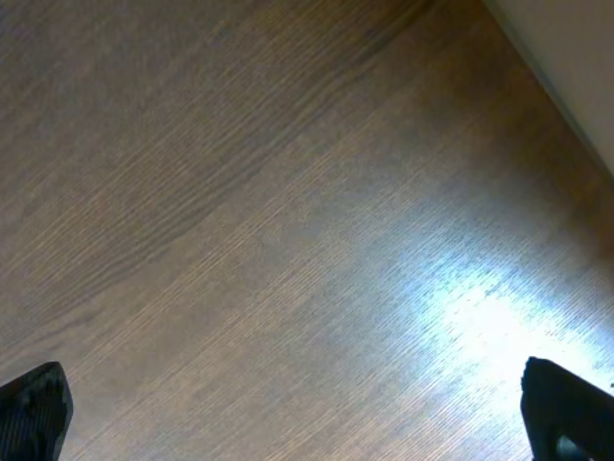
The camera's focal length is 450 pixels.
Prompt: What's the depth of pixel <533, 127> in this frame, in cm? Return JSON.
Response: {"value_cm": 35.7}

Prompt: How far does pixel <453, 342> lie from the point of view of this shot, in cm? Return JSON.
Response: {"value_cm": 37.6}

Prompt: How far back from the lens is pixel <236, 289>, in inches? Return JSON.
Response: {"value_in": 13.6}

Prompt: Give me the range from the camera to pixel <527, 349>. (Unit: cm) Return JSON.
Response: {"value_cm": 38.6}

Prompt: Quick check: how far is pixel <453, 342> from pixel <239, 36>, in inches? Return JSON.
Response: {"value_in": 11.5}

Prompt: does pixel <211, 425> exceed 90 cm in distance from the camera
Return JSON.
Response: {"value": false}

